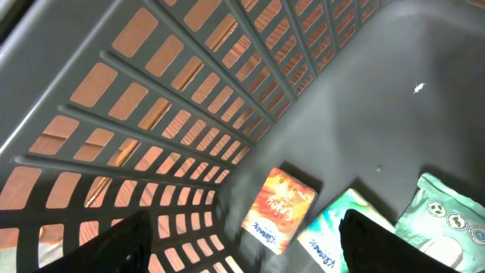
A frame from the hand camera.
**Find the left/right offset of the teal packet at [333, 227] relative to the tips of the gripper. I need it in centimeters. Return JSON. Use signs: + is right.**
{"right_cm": 8.4}

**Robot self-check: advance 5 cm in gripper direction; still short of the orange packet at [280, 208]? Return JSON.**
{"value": true}

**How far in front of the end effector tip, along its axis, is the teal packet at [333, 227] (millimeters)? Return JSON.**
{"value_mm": 99}

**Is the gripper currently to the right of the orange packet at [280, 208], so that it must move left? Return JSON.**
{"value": false}

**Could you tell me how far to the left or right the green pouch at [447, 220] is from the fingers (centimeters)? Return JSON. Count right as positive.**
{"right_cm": 16.4}

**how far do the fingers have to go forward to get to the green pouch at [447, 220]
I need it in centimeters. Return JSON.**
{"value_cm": 7.6}

